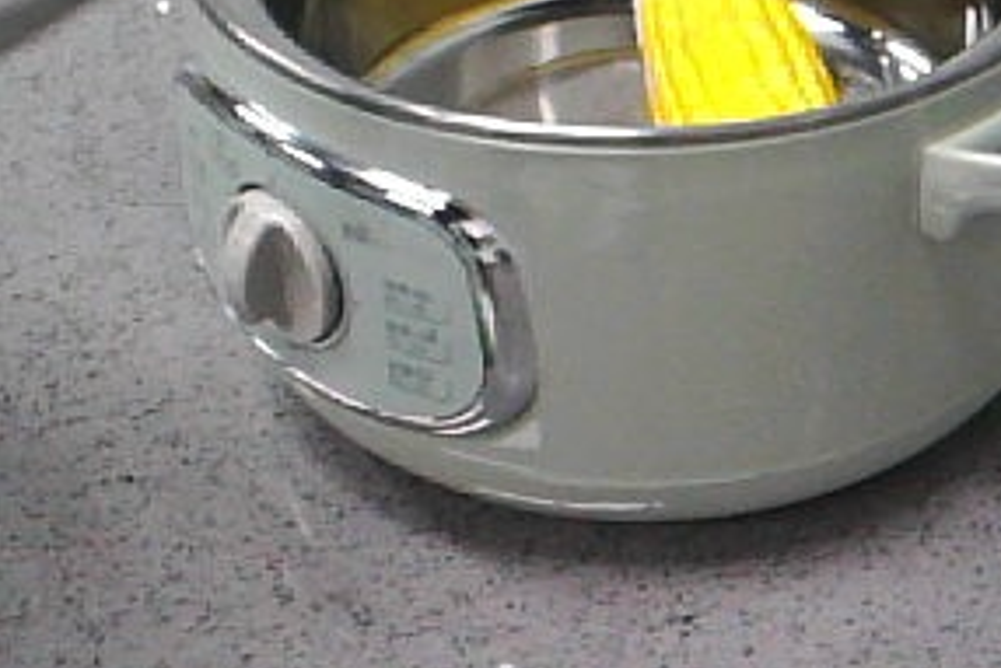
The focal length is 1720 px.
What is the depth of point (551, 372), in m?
0.39
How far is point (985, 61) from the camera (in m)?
0.38
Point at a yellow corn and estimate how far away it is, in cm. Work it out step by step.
Position in the image: (726, 26)
Endpoints: (638, 24), (794, 2)
Apparent size = √((794 − 638)² + (24 − 2)²) = 158 px
Real size ≈ 4.5 cm
Distance = focal length × real size ÷ apparent size = 1720 × 4.5 ÷ 158 = 49.0 cm
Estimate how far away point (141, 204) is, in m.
0.57
